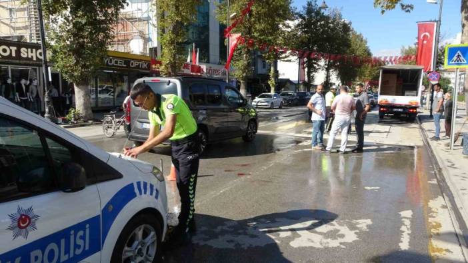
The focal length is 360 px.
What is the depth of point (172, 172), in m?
6.590
